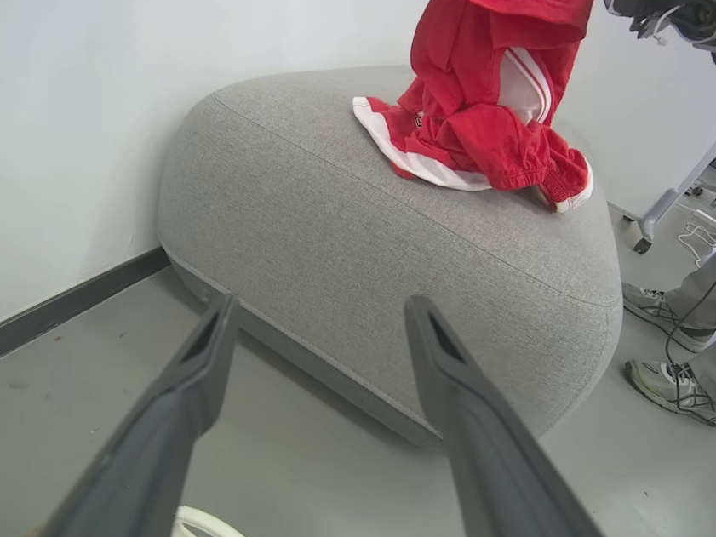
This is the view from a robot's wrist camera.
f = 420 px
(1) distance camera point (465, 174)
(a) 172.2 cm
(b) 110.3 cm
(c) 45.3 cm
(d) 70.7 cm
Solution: (c)
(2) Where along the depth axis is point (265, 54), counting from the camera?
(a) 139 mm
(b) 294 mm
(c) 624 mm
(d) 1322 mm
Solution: (c)
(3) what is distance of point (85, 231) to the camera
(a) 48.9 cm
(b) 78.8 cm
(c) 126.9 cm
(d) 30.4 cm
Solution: (a)
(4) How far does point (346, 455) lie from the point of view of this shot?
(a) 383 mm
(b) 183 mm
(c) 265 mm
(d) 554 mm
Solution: (d)
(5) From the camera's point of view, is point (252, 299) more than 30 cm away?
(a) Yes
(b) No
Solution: (a)
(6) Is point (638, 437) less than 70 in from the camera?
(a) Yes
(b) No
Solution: (a)
